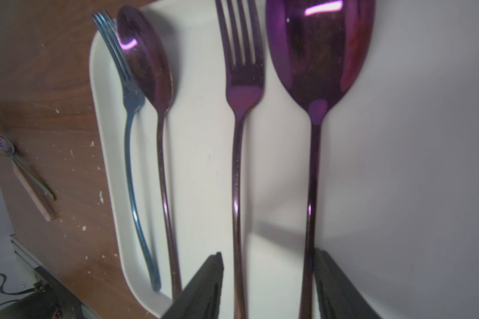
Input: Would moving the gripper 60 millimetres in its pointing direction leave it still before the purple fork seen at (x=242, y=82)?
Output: no
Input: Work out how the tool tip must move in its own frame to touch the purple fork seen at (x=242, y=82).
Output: left: 9 millimetres / up: 80 millimetres / forward: 36 millimetres
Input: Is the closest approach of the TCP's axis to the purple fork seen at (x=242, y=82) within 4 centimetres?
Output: no
